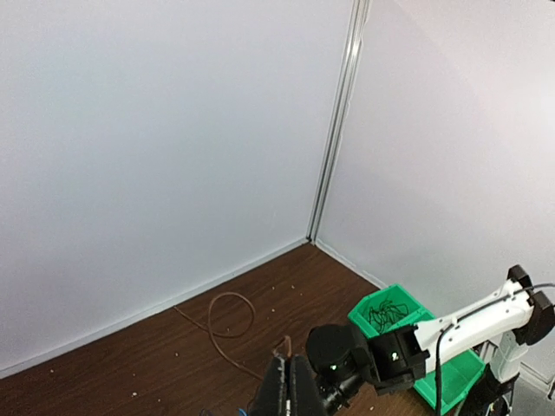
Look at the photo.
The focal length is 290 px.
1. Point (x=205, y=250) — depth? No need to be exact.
30 in
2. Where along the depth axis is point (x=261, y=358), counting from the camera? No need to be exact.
24 in
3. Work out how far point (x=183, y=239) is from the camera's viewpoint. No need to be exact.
27 in
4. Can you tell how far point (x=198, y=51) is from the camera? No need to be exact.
19 in
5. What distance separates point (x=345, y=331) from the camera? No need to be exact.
13 in
